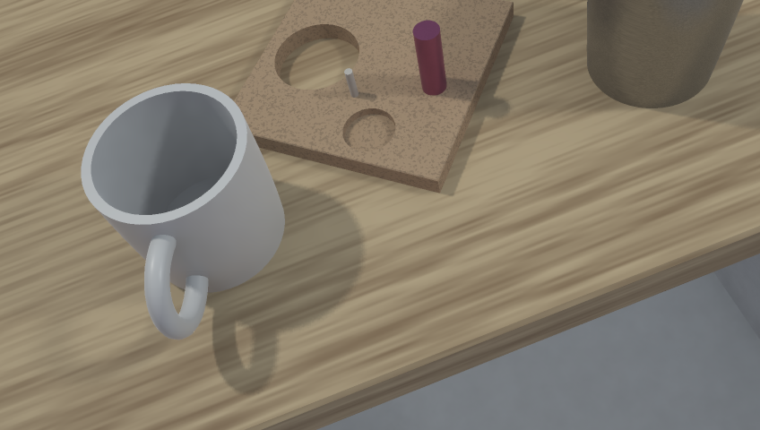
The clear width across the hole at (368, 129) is 1.1 inches.
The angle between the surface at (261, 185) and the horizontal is 89 degrees.
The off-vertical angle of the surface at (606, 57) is 4 degrees.
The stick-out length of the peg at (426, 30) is 1.6 inches.
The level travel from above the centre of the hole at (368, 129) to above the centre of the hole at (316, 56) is 2.4 inches.
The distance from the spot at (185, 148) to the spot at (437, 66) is 5.1 inches.
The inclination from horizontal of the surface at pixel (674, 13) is 88 degrees.
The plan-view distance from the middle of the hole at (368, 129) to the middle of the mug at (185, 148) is 3.5 inches.
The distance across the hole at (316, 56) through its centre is 1.9 inches.
